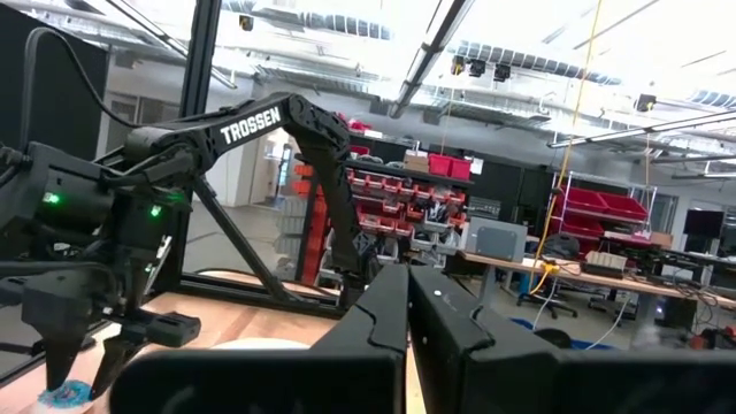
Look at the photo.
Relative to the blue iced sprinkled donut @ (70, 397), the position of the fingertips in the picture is higher.
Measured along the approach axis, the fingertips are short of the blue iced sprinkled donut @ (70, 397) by 0.182 m.
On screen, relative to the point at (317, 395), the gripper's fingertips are higher.
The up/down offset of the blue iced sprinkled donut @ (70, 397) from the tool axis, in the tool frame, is 0.251 m down.
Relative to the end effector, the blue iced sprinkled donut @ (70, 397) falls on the left.
